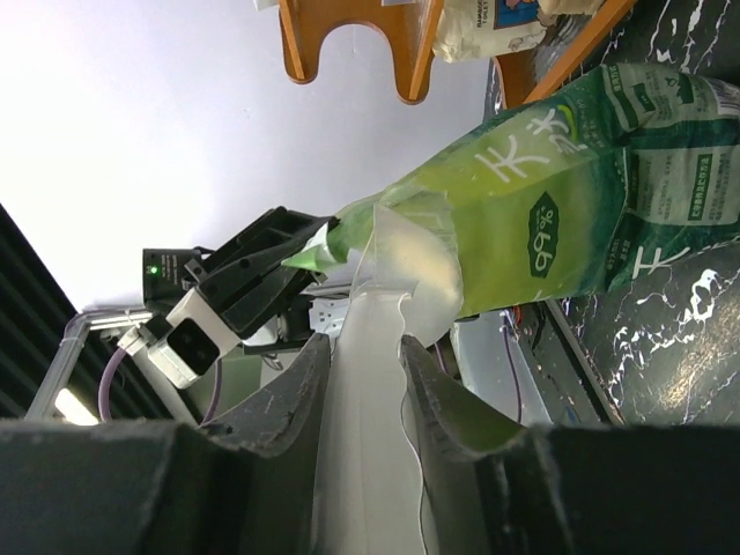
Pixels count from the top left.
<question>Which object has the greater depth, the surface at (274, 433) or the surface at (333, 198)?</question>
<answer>the surface at (333, 198)</answer>
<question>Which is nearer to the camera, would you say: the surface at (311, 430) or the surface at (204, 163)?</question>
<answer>the surface at (311, 430)</answer>
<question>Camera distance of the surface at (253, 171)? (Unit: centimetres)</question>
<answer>86.4 centimetres</answer>
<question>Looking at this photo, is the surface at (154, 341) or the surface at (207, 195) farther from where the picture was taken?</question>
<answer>the surface at (207, 195)</answer>
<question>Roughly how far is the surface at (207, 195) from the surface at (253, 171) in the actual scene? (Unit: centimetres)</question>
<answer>11.1 centimetres</answer>
